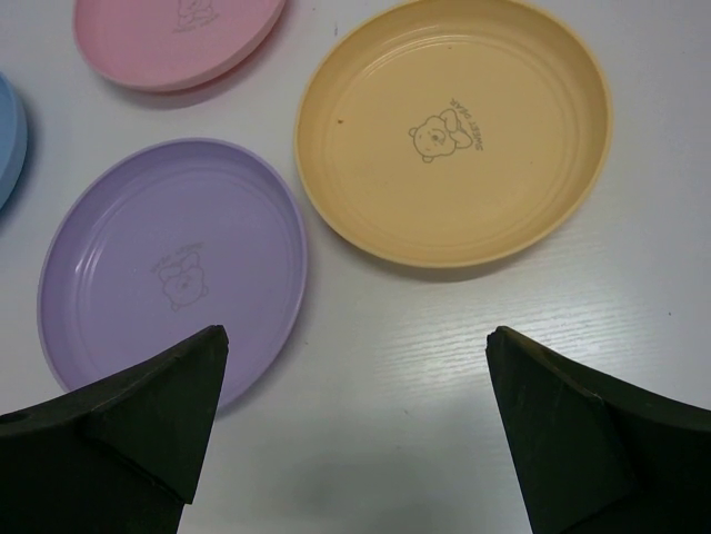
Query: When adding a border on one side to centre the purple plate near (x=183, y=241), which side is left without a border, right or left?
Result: Right
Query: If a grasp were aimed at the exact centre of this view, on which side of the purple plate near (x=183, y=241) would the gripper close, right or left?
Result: Right
